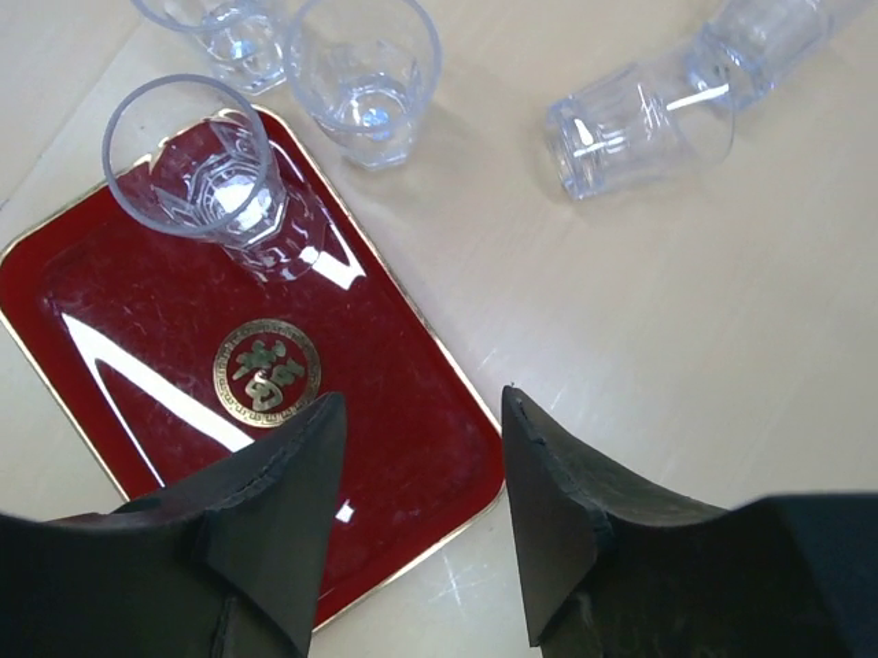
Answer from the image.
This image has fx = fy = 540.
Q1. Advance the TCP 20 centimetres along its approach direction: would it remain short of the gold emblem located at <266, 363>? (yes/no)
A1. No.

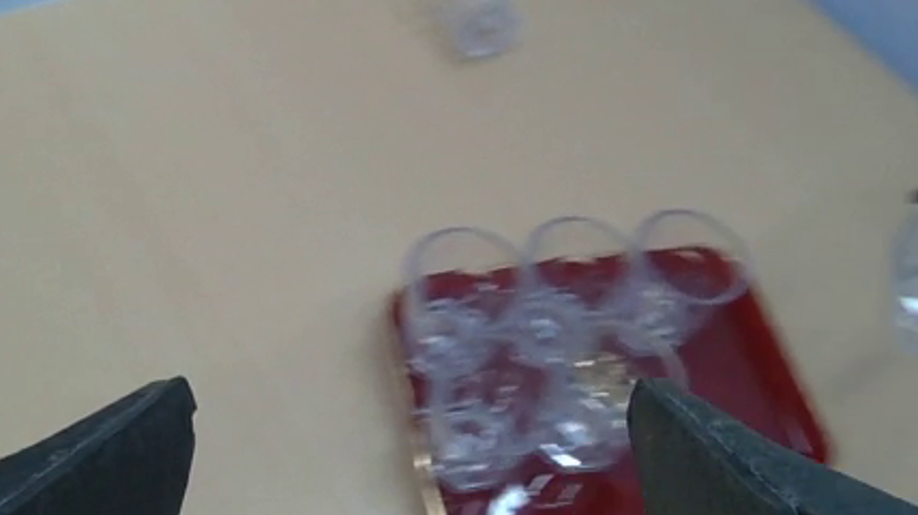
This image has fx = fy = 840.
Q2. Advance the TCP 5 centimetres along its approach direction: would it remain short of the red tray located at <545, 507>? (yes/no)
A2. Yes.

